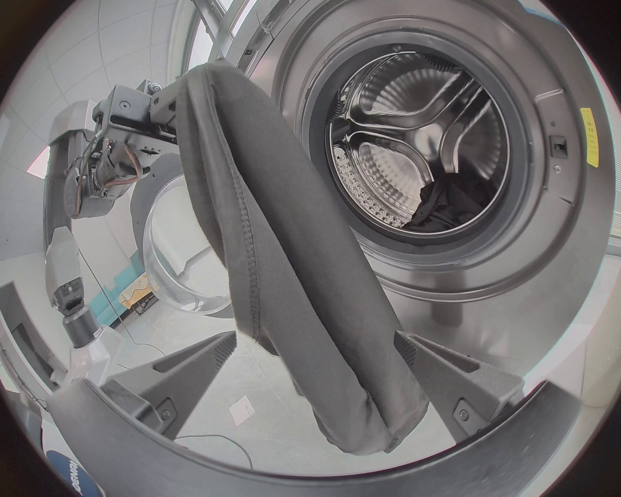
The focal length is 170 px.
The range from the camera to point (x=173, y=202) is 11.0 in.
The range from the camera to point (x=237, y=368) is 21.3 in.
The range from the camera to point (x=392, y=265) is 11.1 in.
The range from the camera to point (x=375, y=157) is 18.2 in.
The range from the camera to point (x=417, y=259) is 9.4 in.
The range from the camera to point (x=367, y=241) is 11.8 in.
